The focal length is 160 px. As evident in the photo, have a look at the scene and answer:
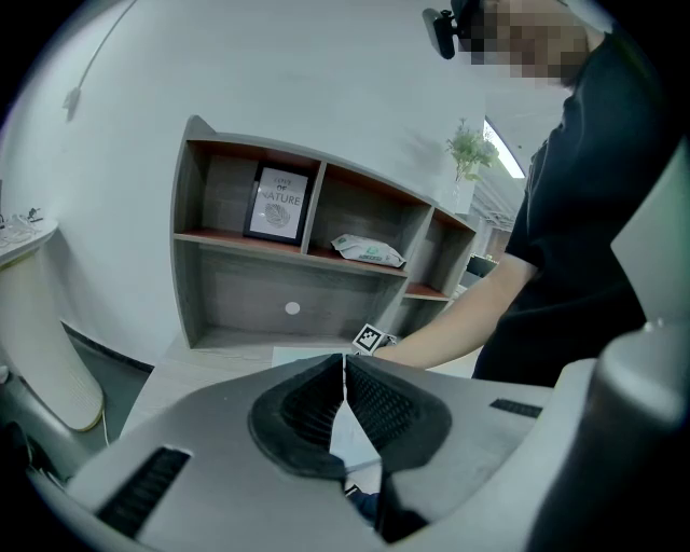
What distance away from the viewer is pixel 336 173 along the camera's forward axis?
0.361 metres

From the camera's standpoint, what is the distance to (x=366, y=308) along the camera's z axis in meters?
0.638

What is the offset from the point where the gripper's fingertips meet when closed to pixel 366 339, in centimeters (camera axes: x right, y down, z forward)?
(4.6, 10.8, 28.5)

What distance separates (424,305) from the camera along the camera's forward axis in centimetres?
69.8

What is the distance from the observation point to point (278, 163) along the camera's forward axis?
1.166 feet

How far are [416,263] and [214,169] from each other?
743 mm

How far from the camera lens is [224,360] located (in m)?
0.384

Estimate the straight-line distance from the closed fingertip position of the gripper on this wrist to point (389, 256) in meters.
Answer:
0.375

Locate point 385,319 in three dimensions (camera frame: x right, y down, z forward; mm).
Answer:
(143, 156, 552)

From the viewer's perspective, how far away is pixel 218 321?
1.559 ft

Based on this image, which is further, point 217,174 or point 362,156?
point 362,156

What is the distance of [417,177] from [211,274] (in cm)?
74.6

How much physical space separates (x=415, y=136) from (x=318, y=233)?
18.69 inches

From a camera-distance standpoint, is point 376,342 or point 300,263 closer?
point 376,342

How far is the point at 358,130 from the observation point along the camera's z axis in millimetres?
385

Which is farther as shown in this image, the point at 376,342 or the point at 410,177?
the point at 410,177

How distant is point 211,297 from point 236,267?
5.50 inches

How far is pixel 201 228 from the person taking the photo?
13.69 inches

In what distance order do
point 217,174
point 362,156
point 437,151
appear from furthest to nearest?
point 437,151
point 362,156
point 217,174

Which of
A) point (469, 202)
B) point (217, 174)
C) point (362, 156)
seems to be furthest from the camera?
point (469, 202)

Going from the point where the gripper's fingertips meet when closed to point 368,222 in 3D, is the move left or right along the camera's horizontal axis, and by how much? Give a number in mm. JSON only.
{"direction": "right", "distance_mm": 67}

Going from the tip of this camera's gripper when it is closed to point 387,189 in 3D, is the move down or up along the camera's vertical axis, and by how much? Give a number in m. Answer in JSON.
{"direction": "up", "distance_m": 0.281}

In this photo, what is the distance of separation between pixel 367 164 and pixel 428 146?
0.265m

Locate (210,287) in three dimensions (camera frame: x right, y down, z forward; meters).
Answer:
(-0.422, 0.038, 0.430)

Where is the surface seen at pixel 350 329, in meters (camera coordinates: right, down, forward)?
(0.026, 0.225, 0.657)

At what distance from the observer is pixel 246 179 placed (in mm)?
359

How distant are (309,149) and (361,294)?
1.648 ft
